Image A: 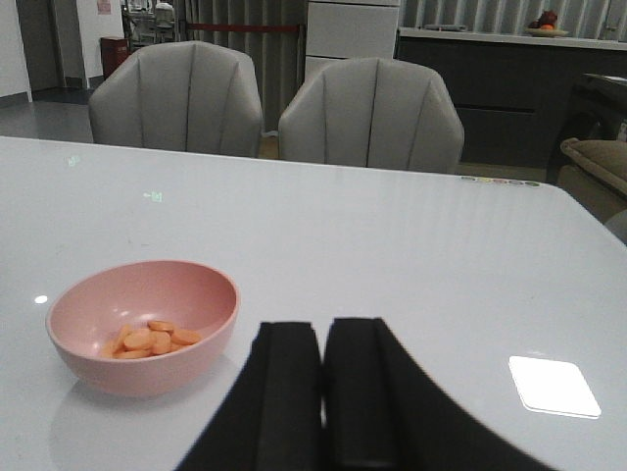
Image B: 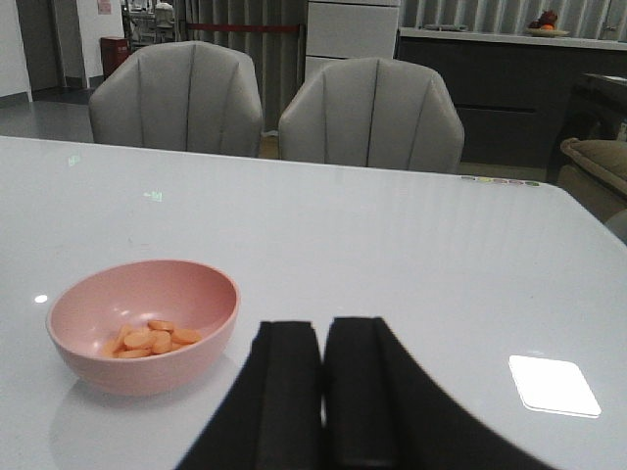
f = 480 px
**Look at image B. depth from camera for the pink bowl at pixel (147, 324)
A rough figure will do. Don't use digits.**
Forty centimetres.

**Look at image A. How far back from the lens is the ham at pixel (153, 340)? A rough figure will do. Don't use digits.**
Thirty-seven centimetres.

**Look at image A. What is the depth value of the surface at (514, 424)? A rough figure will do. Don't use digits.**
Thirty-five centimetres.

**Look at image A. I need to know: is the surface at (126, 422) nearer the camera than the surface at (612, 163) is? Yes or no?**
Yes.

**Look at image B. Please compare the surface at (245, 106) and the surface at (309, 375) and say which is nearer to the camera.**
The surface at (309, 375).

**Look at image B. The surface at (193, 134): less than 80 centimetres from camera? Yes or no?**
No.

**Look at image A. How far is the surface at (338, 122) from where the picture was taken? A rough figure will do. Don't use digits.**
One hundred thirty-two centimetres.

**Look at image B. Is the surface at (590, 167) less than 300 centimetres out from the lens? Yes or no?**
Yes.

